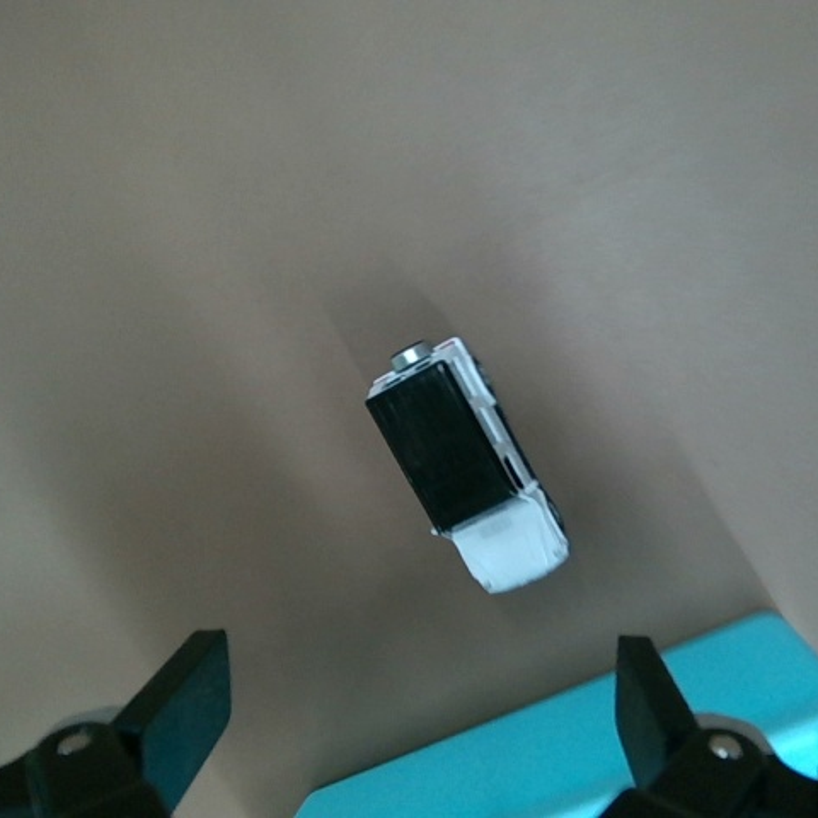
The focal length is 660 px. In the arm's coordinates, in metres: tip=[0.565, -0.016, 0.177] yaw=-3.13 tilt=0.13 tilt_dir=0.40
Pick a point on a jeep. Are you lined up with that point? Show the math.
Jeep: pixel (464, 462)
Where the gripper would land: (482, 497)
Offset right in the image ≈ -0.008 m
Offset up in the image ≈ 0.015 m
Image right, in the arm's axes = (cos(yaw), sin(yaw)) = (cos(-3.13), sin(-3.13)) = (-1.000, -0.012)
Image up, in the arm's axes = (-sin(yaw), cos(yaw)) = (0.012, -1.000)
Move = offset right × image right + offset up × image up = -0.008 × (-1.000, -0.012) + 0.015 × (0.012, -1.000) = (0.008, -0.015) m
Target = tip + move = (0.565, -0.016) + (0.008, -0.015) = (0.573, -0.031) m
Distance to move = √(0.008² + (-0.015)²) = 0.017 m
Lined up (within 0.02 m)? 0.017 < 0.02, so yes
